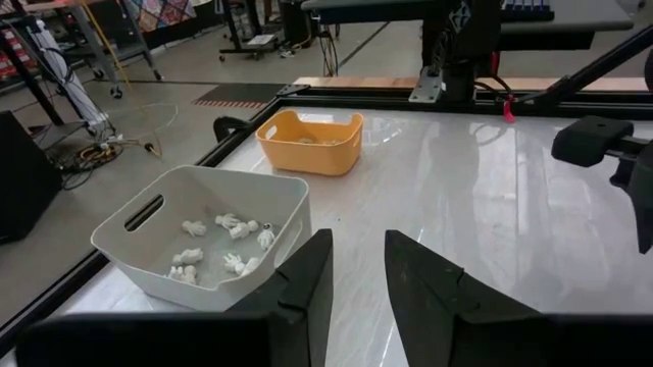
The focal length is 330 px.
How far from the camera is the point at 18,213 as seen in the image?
6.230ft

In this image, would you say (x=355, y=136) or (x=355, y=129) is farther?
(x=355, y=129)

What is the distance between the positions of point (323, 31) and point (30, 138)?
2206 millimetres

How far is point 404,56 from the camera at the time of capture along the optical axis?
327.9 cm

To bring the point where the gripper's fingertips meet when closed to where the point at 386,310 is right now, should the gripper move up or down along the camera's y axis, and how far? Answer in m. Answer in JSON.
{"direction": "down", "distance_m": 0.096}

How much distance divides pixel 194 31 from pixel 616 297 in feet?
20.923

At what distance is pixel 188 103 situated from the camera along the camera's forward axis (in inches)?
128.34

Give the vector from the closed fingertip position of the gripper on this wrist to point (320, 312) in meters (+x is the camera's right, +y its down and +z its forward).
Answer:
(-0.012, 0.009, -0.036)

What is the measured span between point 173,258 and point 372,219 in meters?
0.239

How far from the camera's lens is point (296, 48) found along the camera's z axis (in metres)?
4.200

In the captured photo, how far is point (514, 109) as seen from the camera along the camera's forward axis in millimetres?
549

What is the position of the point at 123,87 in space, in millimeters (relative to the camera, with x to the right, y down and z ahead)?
(-2486, -1203, 3964)

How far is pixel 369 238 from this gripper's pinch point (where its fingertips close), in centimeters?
27.7

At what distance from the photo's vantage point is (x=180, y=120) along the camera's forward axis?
294.3cm

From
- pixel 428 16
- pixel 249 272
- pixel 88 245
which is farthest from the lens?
pixel 88 245

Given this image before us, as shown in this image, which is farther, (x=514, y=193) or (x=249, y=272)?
(x=514, y=193)

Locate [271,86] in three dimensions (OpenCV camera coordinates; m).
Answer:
(-0.570, -0.996, 3.273)

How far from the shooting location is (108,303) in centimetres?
35.7

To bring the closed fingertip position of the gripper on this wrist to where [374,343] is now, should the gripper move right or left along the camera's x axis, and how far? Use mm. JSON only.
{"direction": "right", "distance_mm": 29}

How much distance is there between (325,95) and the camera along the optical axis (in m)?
0.714

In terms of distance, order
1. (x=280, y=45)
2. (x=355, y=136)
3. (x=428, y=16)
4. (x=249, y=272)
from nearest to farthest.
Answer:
(x=249, y=272) → (x=355, y=136) → (x=428, y=16) → (x=280, y=45)

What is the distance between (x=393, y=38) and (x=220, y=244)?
3946 millimetres

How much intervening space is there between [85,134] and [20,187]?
115.4 cm

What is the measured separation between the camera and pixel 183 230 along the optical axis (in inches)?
16.56

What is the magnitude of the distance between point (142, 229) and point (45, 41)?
331.2 cm

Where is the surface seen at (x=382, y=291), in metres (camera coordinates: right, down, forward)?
(0.051, 0.102, 0.323)

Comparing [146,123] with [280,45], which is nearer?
[146,123]
